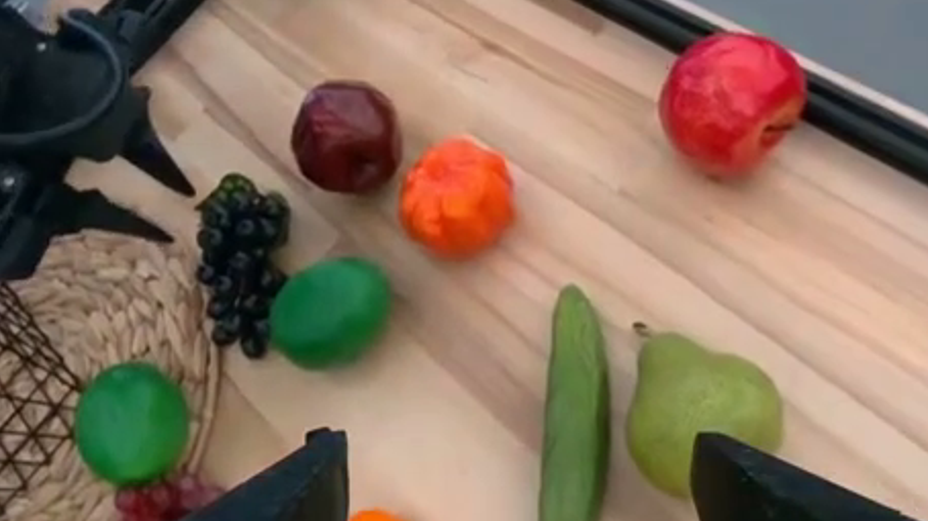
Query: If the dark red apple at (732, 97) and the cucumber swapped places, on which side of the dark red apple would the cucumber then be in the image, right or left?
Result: right
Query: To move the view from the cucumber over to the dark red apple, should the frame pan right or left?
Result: right
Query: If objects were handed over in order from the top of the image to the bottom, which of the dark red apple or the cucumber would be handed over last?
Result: the cucumber
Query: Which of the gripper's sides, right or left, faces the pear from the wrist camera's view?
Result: right
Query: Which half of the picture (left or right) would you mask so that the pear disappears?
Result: right
